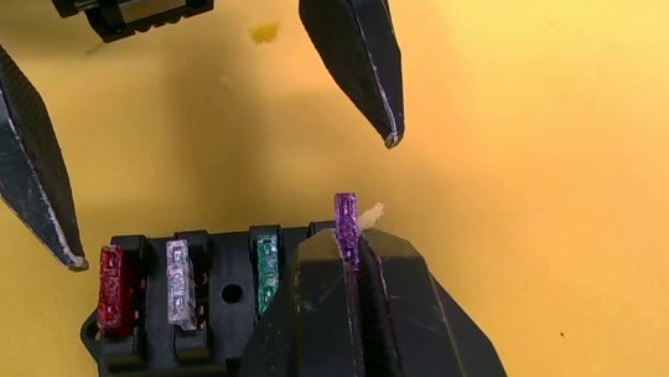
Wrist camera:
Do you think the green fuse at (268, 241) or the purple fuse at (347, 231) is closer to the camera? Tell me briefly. That's the purple fuse.
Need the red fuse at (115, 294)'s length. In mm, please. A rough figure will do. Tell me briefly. I'd say 20 mm.
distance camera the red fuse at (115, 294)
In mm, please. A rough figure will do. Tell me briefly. Roughly 111 mm from the viewpoint.
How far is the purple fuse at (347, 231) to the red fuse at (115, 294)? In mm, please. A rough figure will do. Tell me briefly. I'd say 56 mm.
